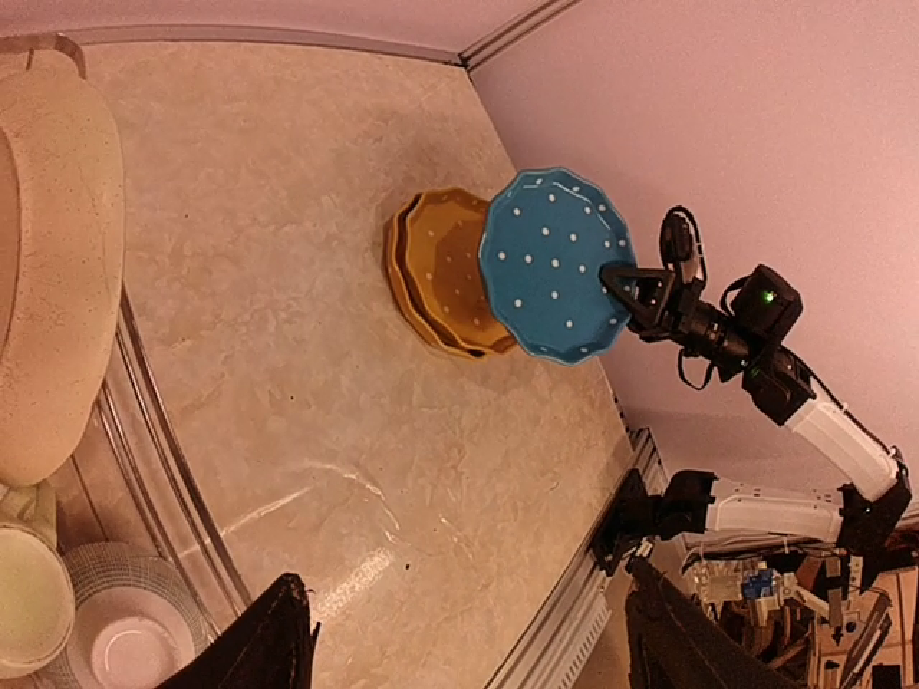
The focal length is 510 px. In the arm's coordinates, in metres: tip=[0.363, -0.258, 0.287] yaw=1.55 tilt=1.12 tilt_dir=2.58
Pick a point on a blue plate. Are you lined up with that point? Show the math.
Blue plate: at (553, 228)
Going straight down, the gripper lands at: (153, 550)
Gap right in the picture ≈ 0.281 m
Gap up in the picture ≈ 0.316 m
Picture right, in the arm's axes = (cos(yaw), sin(yaw)) = (cos(1.55), sin(1.55)) = (0.021, 1.000)
Picture up, in the arm's axes = (-sin(yaw), cos(yaw)) = (-1.000, 0.021)
Move = gap right × picture right + gap up × picture up = 0.281 × (0.021, 1.000) + 0.316 × (-1.000, 0.021) = (-0.310, 0.288) m
Target = tip + move = (0.363, -0.258) + (-0.310, 0.288) = (0.053, 0.030) m
Distance to move = √((-0.310)² + 0.288²) = 0.423 m
Lined up (within 0.02 m)? 0.423 ≥ 0.02, so no
